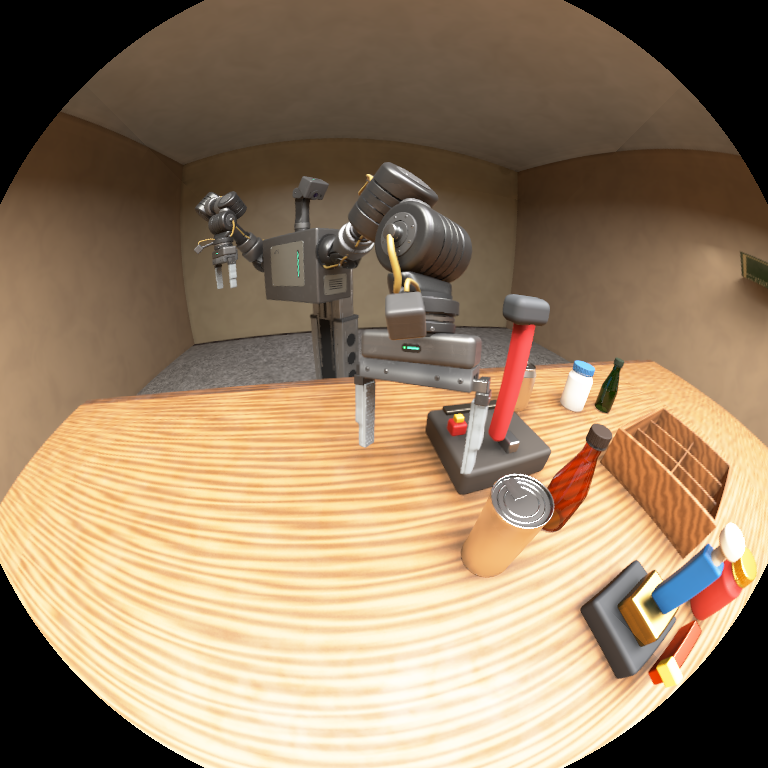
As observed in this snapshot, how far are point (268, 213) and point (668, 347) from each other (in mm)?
5689

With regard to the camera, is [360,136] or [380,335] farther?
[360,136]

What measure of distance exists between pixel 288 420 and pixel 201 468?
18.8cm

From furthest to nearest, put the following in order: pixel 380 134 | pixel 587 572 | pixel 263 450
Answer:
pixel 380 134 > pixel 263 450 > pixel 587 572

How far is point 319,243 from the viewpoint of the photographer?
73.7cm

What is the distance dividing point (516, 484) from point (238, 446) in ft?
1.356

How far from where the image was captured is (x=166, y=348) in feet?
9.257

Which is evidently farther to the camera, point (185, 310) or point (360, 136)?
point (185, 310)

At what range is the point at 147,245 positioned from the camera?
201.9cm

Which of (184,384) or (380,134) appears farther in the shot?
(380,134)

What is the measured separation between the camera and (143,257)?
200.0 centimetres

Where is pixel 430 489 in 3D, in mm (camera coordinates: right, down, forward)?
(64, 144, 325)

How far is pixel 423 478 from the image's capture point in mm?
343

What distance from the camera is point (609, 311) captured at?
2.379 meters

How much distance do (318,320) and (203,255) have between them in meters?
3.764

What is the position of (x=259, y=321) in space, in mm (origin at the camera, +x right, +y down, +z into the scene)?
(-2088, -1048, 3849)

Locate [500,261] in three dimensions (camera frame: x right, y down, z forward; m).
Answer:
(2.228, -2.343, 4.149)

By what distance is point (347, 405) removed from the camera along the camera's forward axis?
510 mm

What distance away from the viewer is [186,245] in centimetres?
290.4

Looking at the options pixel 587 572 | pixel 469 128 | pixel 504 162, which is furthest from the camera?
pixel 504 162

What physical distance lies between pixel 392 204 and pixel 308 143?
4476 mm

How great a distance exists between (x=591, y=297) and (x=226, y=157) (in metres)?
5.993

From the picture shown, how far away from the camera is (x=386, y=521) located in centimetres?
27.9
